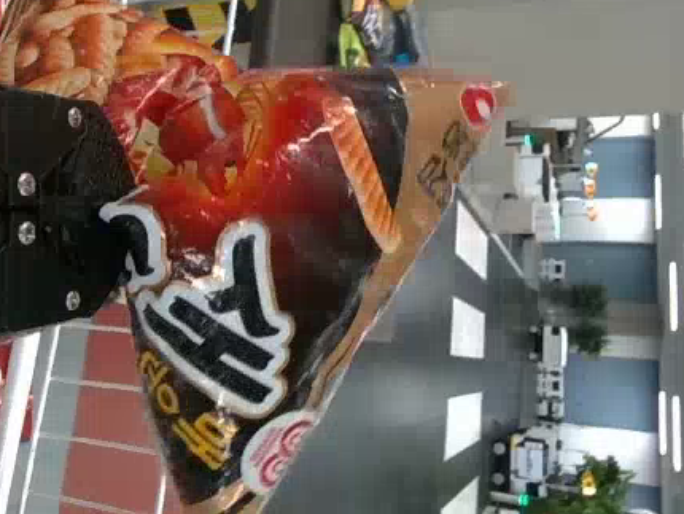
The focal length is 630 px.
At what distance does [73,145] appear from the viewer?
0.491 ft

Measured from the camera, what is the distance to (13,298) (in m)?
0.136

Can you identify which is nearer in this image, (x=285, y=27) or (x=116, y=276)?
(x=116, y=276)

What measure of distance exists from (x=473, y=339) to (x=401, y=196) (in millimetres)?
6628

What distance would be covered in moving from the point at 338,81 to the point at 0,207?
0.089 metres

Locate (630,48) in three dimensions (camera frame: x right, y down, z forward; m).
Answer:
(0.730, -0.528, 1.534)

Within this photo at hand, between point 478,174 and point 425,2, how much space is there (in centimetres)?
458.0

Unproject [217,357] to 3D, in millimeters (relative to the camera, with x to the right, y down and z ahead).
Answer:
(-33, 26, 168)

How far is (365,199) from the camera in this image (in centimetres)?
16.9

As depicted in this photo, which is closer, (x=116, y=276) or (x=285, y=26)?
(x=116, y=276)

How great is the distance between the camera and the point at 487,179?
5933 millimetres

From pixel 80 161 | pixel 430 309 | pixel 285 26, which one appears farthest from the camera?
pixel 430 309

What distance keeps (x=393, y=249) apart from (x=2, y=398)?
0.820ft

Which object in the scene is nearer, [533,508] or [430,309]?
[430,309]

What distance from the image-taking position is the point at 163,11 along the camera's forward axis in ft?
5.681

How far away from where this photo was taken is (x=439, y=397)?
17.844ft

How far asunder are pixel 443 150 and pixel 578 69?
1652 millimetres

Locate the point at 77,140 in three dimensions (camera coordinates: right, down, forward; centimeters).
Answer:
(-6.4, -2.8, 15.0)

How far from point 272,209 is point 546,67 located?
5.513ft

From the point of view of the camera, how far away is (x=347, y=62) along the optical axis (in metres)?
1.131

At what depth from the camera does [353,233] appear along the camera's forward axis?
170mm

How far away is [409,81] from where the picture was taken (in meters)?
0.175

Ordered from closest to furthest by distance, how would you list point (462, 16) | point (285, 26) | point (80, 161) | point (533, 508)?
1. point (80, 161)
2. point (285, 26)
3. point (462, 16)
4. point (533, 508)
